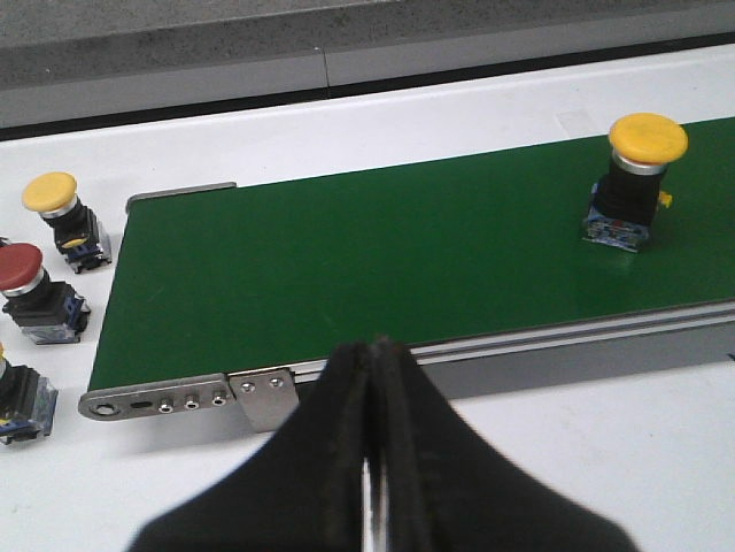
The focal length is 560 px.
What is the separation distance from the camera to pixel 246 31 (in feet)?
1.688

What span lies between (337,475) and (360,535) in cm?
1.2

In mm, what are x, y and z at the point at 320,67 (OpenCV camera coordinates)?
(-47, -181, 558)

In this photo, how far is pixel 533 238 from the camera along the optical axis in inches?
13.73

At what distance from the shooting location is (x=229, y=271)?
1.152ft

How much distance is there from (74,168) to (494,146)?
0.394 metres

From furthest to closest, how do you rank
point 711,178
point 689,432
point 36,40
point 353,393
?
point 36,40 > point 711,178 > point 689,432 > point 353,393

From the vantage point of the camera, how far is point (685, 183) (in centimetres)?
36.8

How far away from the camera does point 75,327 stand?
402mm

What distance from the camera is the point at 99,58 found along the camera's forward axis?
52.0 centimetres

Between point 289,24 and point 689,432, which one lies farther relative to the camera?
point 289,24

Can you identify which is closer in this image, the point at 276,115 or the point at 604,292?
the point at 604,292

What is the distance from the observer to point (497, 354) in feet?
1.049

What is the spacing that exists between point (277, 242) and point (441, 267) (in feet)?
0.352

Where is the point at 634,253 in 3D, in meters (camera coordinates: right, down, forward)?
(0.157, 0.002, 0.334)

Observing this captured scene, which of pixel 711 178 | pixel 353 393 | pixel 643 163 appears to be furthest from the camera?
pixel 711 178

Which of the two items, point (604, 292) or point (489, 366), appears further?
point (489, 366)

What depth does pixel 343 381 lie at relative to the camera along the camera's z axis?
9.3 cm

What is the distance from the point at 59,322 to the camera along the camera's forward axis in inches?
15.29

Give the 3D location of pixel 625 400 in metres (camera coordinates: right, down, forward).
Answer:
(0.158, 0.092, 0.349)

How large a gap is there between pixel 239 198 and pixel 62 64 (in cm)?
26.6

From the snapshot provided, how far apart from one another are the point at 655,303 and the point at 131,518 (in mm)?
319
